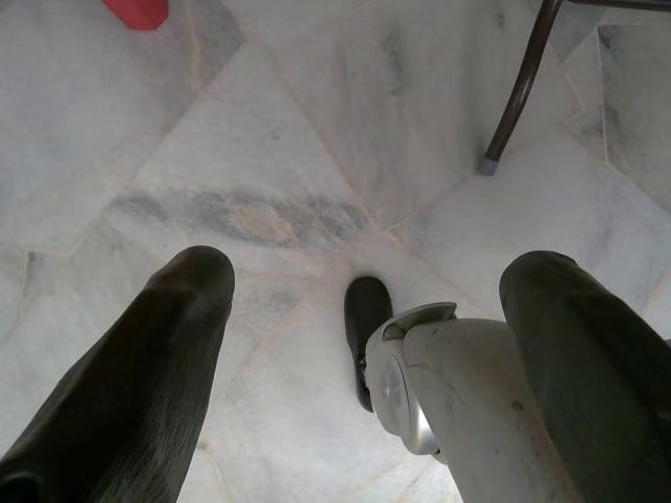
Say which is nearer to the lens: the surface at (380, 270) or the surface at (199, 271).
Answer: the surface at (199, 271)
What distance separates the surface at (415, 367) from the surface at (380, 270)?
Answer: 15.0 in
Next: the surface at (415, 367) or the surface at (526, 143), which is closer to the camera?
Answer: the surface at (415, 367)
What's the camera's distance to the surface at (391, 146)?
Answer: 24.3 in
